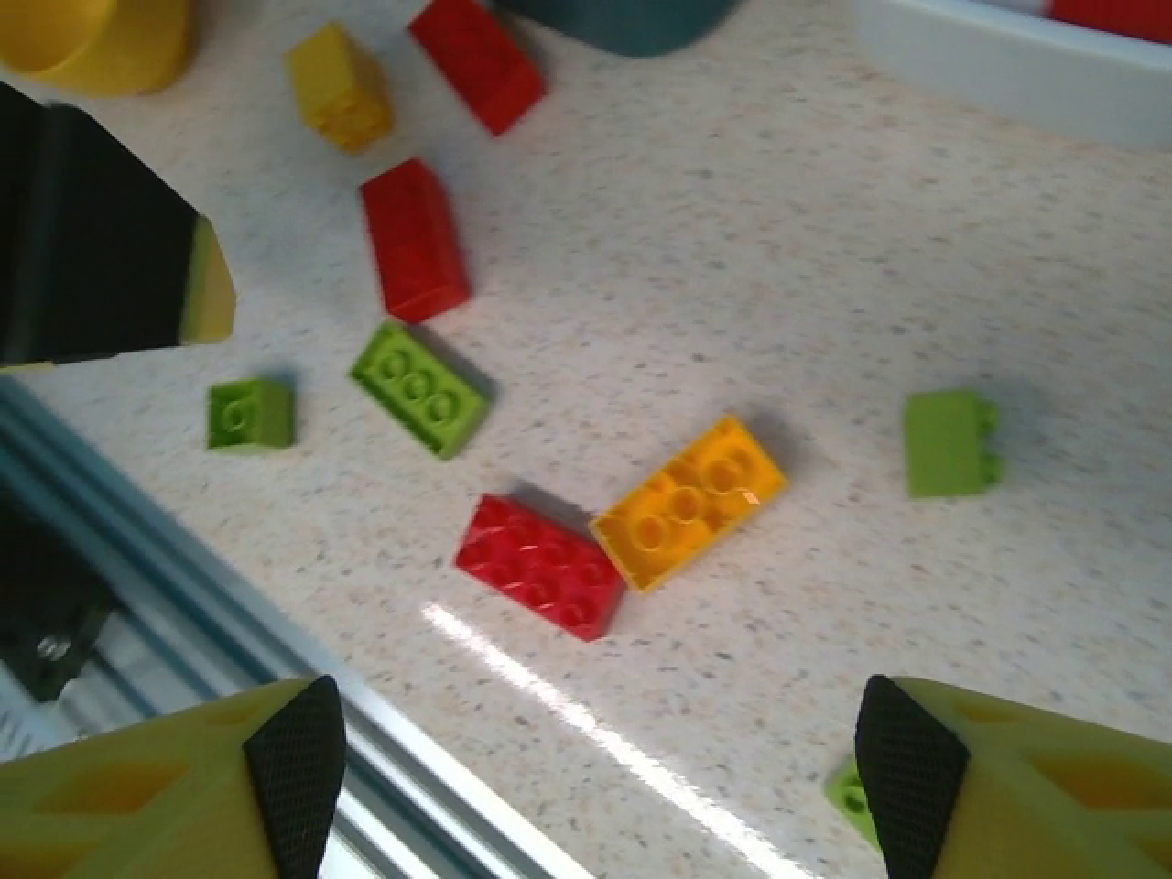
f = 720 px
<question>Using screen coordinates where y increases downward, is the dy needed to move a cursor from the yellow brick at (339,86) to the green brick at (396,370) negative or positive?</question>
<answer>Positive</answer>
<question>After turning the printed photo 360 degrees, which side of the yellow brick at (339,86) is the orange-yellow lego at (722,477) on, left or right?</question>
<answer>Right</answer>
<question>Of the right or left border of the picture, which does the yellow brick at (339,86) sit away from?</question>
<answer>Right</answer>
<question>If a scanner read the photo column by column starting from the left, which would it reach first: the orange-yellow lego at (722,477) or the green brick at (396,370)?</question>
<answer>The green brick</answer>
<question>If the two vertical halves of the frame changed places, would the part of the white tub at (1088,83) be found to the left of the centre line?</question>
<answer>Yes</answer>
